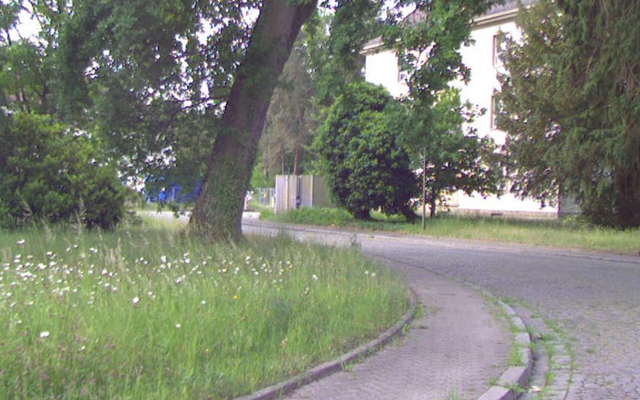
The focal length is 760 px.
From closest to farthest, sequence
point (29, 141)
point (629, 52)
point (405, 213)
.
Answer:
point (29, 141) < point (629, 52) < point (405, 213)

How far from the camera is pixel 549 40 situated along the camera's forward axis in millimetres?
33446

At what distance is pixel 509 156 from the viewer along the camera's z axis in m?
34.4

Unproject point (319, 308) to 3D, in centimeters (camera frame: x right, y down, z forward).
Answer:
(-2, 109, 801)

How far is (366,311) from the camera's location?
832 centimetres

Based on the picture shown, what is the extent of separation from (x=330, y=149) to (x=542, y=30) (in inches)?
408

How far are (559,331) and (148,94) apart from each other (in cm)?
1186

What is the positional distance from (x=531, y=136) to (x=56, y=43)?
24.9 metres

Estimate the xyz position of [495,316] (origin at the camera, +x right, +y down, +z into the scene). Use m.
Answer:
(2.21, 1.44, 10.26)

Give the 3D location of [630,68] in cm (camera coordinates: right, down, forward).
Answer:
(1097, -457, 2942)

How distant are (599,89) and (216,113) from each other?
18.1 meters

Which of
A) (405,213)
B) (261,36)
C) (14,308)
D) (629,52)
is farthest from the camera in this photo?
(405,213)

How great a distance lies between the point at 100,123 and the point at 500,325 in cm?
1034

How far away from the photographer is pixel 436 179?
35.8 m

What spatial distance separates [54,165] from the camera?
68.9 ft

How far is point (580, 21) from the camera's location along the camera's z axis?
3036 cm

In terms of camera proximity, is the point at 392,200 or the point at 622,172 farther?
the point at 392,200

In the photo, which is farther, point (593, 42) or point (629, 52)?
point (593, 42)

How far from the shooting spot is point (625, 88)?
33198 millimetres

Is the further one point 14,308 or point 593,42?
point 593,42

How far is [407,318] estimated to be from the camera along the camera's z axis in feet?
29.8

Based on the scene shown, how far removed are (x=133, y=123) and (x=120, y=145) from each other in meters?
0.76

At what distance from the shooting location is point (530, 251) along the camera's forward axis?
24756mm
